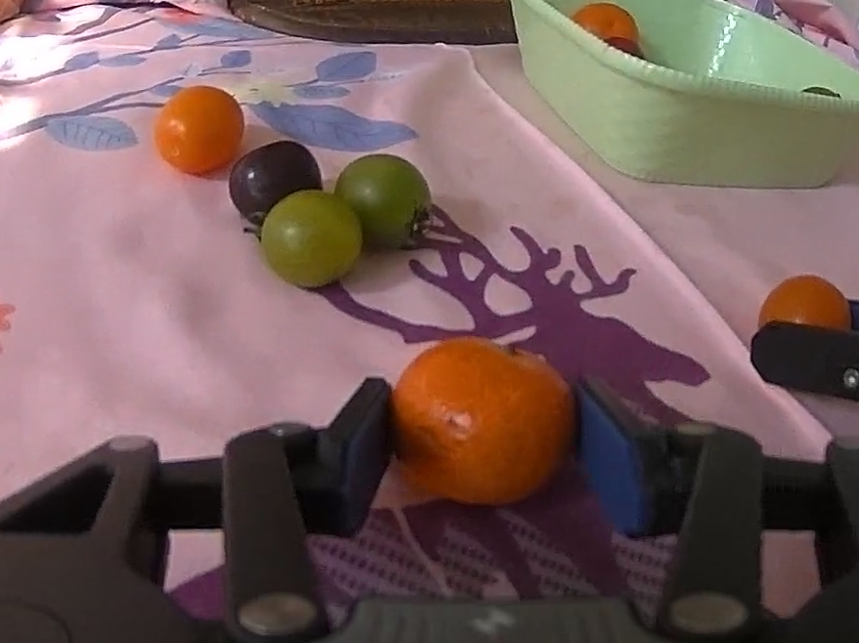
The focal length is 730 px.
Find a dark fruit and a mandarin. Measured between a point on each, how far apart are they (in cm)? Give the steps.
Dark fruit: pixel (273, 178), depth: about 21.4 cm
Mandarin: pixel (482, 418), depth: about 13.1 cm
Gap across the image: about 8.2 cm
Depth gap = 21.4 - 13.1 = 8.3 cm
Total distance = sqrt(gap across the image^2 + depth gap^2) = sqrt(8.2^2 + 8.3^2) = 11.7 cm
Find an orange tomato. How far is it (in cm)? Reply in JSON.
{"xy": [199, 129], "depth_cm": 23.0}
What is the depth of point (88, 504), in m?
0.078
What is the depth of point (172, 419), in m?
0.153
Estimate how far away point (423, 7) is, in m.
0.433
